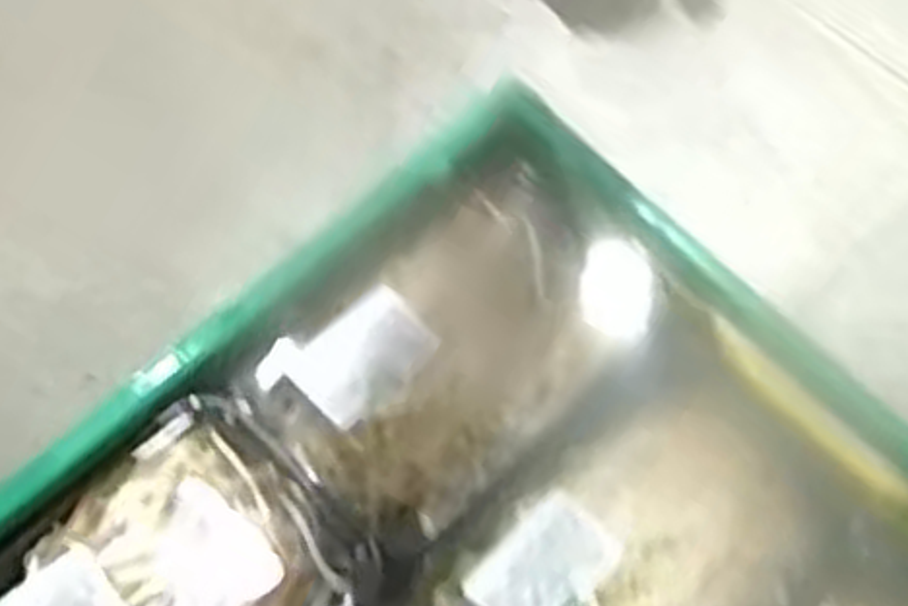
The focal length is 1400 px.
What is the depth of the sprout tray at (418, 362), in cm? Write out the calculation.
Endpoints: (316, 476), (600, 209)
Physical size ≈ 17.1 cm
Apparent size = √((600 − 316)² + (476 − 209)²) = 390 px
Depth = focal length × physical size / apparent size = 1400 × 17.1 / 390 = 61.4 cm
